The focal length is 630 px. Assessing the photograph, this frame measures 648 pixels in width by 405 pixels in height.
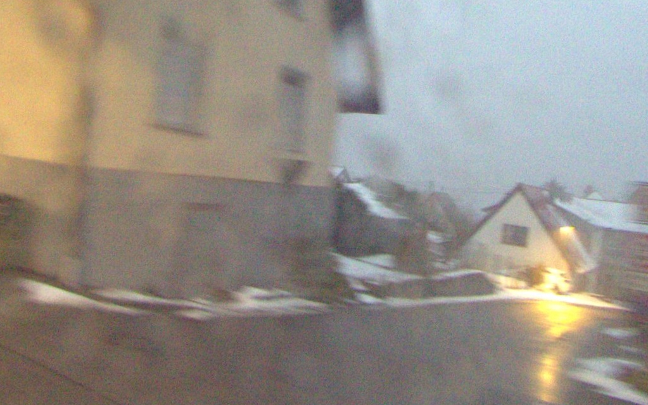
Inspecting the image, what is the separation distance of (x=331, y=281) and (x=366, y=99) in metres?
4.91

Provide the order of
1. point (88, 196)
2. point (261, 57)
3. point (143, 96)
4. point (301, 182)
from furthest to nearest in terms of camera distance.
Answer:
point (301, 182)
point (261, 57)
point (143, 96)
point (88, 196)

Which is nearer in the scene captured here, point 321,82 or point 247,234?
point 247,234

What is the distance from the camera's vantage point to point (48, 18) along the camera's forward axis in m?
8.14

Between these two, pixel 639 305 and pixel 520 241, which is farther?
pixel 520 241

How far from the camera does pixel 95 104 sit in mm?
8446

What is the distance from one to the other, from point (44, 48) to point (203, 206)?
379 centimetres

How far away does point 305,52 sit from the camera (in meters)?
13.9

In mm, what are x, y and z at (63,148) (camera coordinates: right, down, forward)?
(-3444, -683, 8057)

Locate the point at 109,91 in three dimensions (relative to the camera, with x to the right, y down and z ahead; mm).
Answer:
(-3053, -1508, 8659)

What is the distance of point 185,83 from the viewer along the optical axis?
10.4 m

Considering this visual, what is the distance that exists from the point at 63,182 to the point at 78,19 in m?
2.08

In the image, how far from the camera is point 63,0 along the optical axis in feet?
26.3

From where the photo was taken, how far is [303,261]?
14042 mm

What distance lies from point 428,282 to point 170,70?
12069 millimetres

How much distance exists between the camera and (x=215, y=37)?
1073 cm

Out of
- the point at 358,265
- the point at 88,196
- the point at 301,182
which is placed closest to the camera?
the point at 88,196

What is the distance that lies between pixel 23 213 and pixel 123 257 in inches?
71.8

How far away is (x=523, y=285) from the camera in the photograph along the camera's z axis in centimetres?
3440

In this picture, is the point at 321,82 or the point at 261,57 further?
the point at 321,82

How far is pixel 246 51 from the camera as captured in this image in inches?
460

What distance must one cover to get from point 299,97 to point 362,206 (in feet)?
26.9

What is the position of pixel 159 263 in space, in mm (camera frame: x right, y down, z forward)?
(-2651, 945, 10006)
